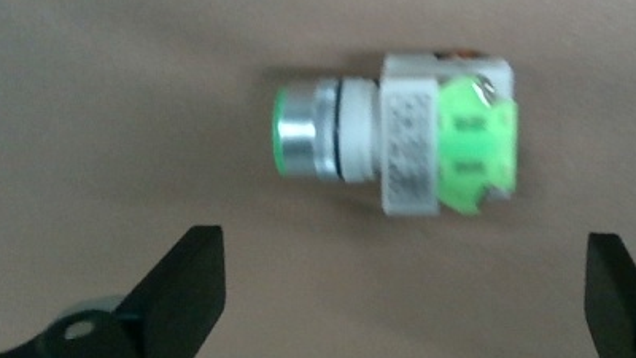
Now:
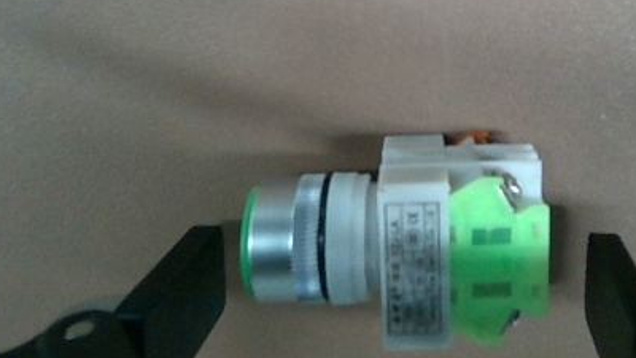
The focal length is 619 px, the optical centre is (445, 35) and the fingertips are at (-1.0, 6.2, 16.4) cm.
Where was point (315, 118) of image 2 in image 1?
[330, 38]
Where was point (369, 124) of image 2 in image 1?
[374, 43]
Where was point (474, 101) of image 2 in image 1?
[460, 24]
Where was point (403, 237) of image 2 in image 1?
[402, 123]
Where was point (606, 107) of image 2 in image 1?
[568, 34]
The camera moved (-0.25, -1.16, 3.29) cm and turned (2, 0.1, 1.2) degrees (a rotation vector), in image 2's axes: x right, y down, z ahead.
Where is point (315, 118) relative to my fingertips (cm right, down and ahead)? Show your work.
Same point in image 1: (330, 38)
Lens distortion: small
With the camera's turn undone = (330, 38) rotated by (-2, -0.1, -1.2) degrees = (329, 62)
Parallax in y = 62 − 118 = -56 px
Pixels from centre = 62 − 35 = 27 px
Depth = (focal length × move down − pixels from centre × move ahead) / parallax = (619 × (-1.16) − 27 × 3.29) / (-56) = (-718.04 − 88.83) / (-56) = -806.87 / (-56) = 14.4 cm
Right of the camera = (x − centre x) × depth / focal length = (315 − 445) × 14.4 / 619 = -3.0 cm
Down from the camera = (y − centre y) × depth / focal length = (118 − 35) × 14.4 / 619 = 1.9 cm
Offset = (right, down, depth) − fingertips = (-3.0, 1.9, 14.4) − (-1.0, 6.2, 16.4) = (-2.0, -4.3, -2.0) cm
Would the fingertips close on that exact spot? no
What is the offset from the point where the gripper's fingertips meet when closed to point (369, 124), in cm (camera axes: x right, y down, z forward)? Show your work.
Same point in image 1: (374, 43)
Lens distortion: small
With the camera's turn undone = (374, 43) rotated by (-2, -0.1, -1.2) degrees = (373, 66)
Parallax in y = 66 − 124 = -58 px
Pixels from centre = 66 − 35 = 31 px
Depth = (focal length × move down − pixels from centre × move ahead) / parallax = (619 × (-1.16) − 31 × 3.29) / (-58) = (-718.04 − 101.99) / (-58) = -820.03 / (-58) = 14.1 cm
Right of the camera = (x − centre x) × depth / focal length = (369 − 445) × 14.1 / 619 = -1.7 cm
Down from the camera = (y − centre y) × depth / focal length = (124 − 35) × 14.1 / 619 = 2.0 cm
Offset = (right, down, depth) − fingertips = (-1.7, 2.0, 14.1) − (-1.0, 6.2, 16.4) = (-0.7, -4.2, -2.3) cm
Would the fingertips close on that exact spot? no
